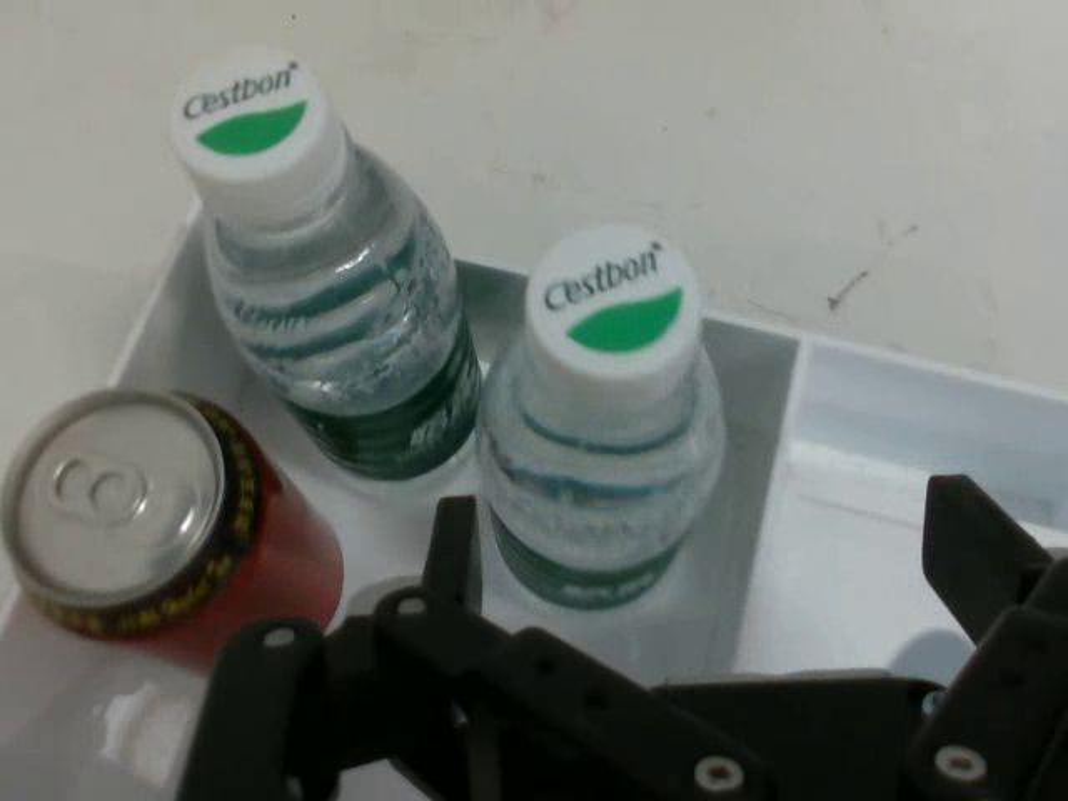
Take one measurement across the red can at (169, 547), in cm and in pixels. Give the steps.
Real span ≈ 5.9 cm
Endpoints: (140, 644), (213, 405)
Apparent span = sqrt((213 - 140)^2 + (644 - 405)^2) = 250 px
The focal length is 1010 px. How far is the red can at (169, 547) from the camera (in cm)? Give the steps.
Distance from the camera = focal length * real span / apparent span = 1010 * 5.9 / 250 = 23.8 cm
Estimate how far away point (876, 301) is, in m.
0.374
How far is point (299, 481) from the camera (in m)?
0.350
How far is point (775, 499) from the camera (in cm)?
27.8
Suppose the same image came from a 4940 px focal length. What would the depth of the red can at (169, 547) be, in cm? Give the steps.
Distance from the camera = focal length * real span / apparent span = 4940 * 5.9 / 250 = 116.6 cm
